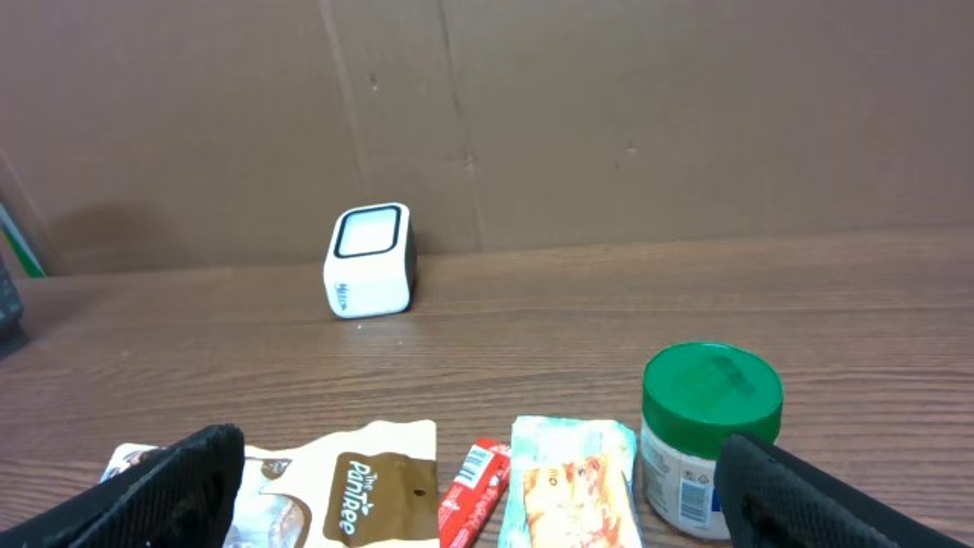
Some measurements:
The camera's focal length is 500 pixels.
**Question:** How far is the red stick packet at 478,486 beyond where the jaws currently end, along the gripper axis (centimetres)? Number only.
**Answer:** 15

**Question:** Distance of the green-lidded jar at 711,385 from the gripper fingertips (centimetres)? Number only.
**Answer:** 19

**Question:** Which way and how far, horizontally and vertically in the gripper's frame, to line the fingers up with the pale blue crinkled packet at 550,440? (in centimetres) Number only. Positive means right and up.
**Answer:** (4, -15)

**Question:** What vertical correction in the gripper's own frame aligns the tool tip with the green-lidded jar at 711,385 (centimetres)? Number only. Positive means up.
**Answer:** -8

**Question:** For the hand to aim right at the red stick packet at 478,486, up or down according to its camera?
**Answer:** down

